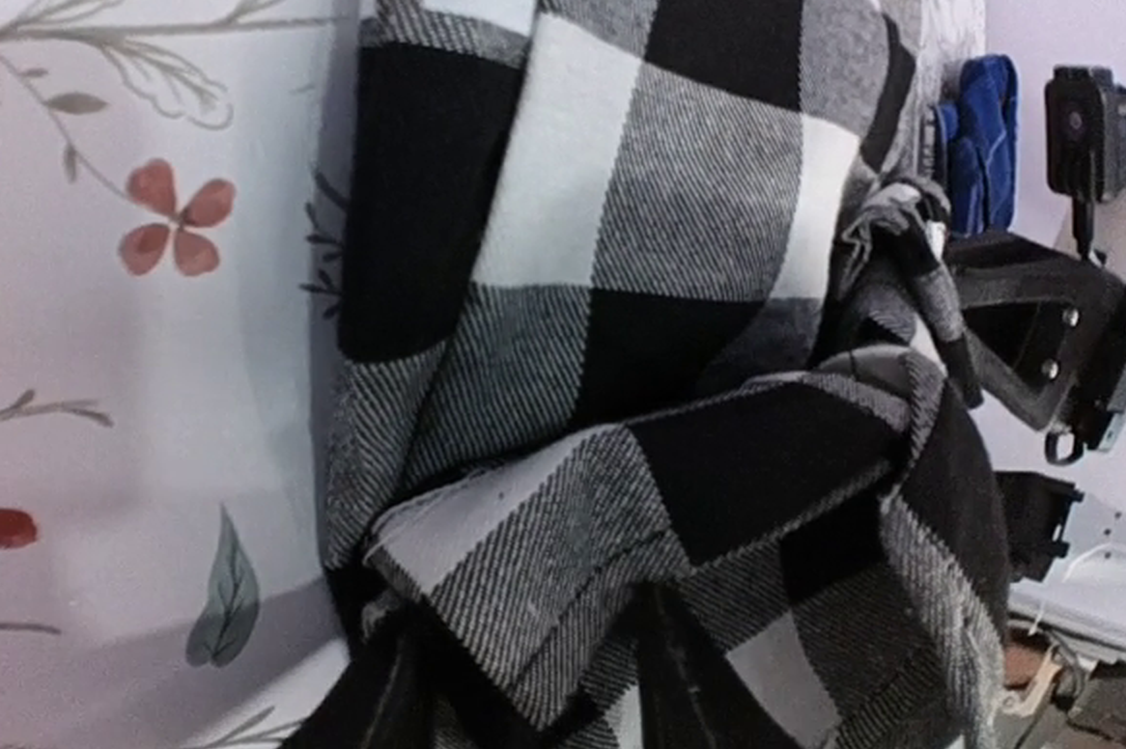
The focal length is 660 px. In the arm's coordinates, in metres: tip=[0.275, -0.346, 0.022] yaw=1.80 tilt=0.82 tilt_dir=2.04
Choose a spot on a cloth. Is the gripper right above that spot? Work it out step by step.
Cloth: pixel (634, 72)
Where the gripper would land: (450, 554)
Gap right in the picture ~ 0.025 m
Gap up in the picture ~ 0.080 m
Picture right, in the arm's axes = (cos(yaw), sin(yaw)) = (cos(1.80), sin(1.80)) = (-0.227, 0.974)
Picture up, in the arm's axes = (-sin(yaw), cos(yaw)) = (-0.974, -0.227)
Move = gap right * picture right + gap up * picture up = 0.025 * (-0.227, 0.974) + 0.080 * (-0.974, -0.227) = (-0.084, 0.006) m
Goal = tip + move = (0.275, -0.346) + (-0.084, 0.006) = (0.191, -0.340) m
Distance to move = sqrt((-0.084)**2 + 0.006**2) = 0.084 m
Lined up (within 0.02 m)? 0.084 >= 0.02, so no
